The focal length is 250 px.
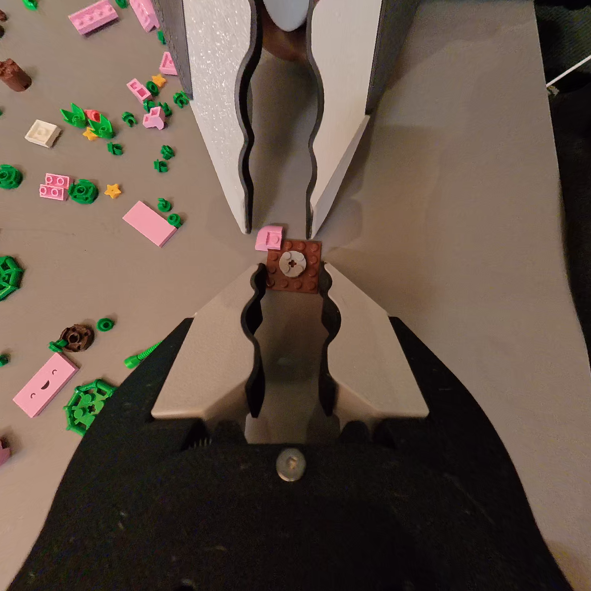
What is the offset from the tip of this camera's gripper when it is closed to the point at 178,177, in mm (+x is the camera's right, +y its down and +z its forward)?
(-79, -65, 15)

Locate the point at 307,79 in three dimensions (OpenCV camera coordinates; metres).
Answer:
(0.009, -0.159, 0.183)

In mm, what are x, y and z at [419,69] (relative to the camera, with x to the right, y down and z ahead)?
(92, -168, 184)

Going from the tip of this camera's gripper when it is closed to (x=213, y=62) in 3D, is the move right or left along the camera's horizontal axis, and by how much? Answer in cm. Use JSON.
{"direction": "left", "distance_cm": 3.2}

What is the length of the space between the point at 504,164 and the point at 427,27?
12.7 centimetres

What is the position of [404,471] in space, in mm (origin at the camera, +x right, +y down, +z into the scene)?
(22, 35, 49)

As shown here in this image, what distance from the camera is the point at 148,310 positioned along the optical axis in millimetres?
149

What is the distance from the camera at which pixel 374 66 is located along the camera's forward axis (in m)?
0.098

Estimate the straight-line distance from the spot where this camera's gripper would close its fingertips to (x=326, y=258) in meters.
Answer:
0.022

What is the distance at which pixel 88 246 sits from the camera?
0.158 metres

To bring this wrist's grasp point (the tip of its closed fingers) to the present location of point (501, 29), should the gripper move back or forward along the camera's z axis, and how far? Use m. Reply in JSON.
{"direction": "forward", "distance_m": 0.037}

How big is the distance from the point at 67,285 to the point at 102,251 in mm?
29

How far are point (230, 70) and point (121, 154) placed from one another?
0.119m

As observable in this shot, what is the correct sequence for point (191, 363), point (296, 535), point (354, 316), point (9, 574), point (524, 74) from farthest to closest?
point (524, 74)
point (9, 574)
point (354, 316)
point (191, 363)
point (296, 535)

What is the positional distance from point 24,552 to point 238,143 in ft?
0.744

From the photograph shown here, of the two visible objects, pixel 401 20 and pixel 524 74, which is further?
pixel 524 74

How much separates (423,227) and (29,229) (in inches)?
9.99

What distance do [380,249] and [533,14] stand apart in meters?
0.232

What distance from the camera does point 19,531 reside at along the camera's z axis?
0.414 ft

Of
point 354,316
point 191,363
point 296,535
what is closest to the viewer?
point 296,535

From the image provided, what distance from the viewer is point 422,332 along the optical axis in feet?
0.476

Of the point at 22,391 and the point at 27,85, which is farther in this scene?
the point at 27,85

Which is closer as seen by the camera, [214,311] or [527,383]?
[214,311]

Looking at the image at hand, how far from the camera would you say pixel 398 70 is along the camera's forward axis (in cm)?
18.4

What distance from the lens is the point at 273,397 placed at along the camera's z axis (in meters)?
0.139

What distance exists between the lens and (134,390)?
0.225ft

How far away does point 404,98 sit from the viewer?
0.179 meters
